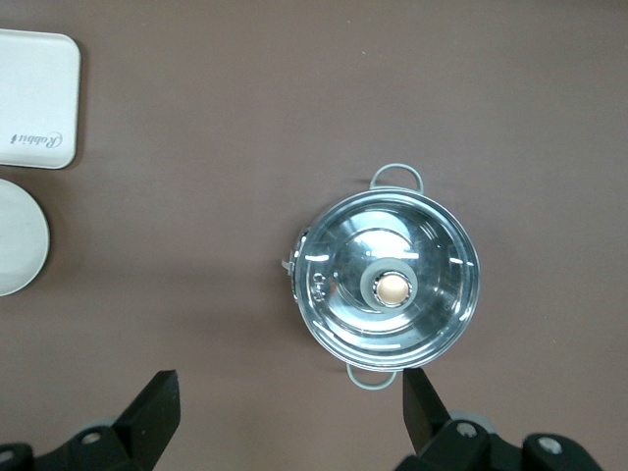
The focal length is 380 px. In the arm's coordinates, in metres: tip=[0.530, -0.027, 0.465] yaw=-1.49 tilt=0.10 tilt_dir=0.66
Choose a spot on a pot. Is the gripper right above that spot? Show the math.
Pot: at (383, 269)
Spot straight below the gripper: (319, 276)
Gap right in the picture ≈ 0.077 m
Gap up in the picture ≈ 0.011 m
Picture right, in the arm's axes = (cos(yaw), sin(yaw)) = (cos(-1.49), sin(-1.49)) = (0.081, -0.997)
Picture up, in the arm's axes = (-sin(yaw), cos(yaw)) = (0.997, 0.081)
Move = gap right × picture right + gap up × picture up = 0.077 × (0.081, -0.997) + 0.011 × (0.997, 0.081) = (0.017, -0.076) m
Target = tip + move = (0.530, -0.027) + (0.017, -0.076) = (0.547, -0.103) m
Distance to move = √(0.017² + (-0.076)²) = 0.078 m
Lined up (within 0.02 m)? 0.078 ≥ 0.02, so no
